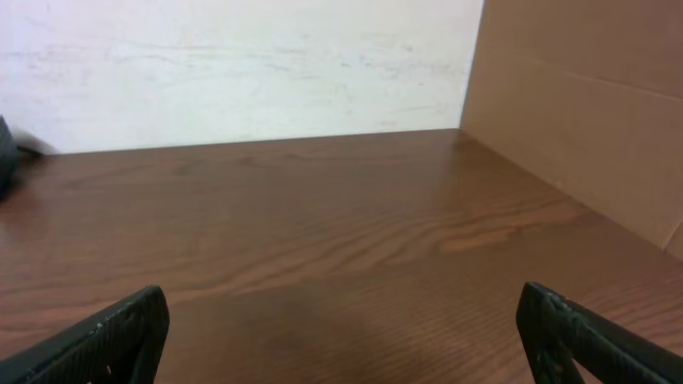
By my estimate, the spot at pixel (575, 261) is 14.0 inches from the camera.
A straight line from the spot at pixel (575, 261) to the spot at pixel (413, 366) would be 8.9 inches long.
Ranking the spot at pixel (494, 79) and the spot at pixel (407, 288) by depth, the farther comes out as the spot at pixel (494, 79).
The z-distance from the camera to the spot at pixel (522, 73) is 21.0 inches.
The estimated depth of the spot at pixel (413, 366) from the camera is 9.8 inches.
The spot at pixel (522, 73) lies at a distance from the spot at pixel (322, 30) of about 12.4 inches.
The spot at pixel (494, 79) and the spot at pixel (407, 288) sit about 17.4 inches from each other.
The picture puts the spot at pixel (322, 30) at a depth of 21.0 inches.
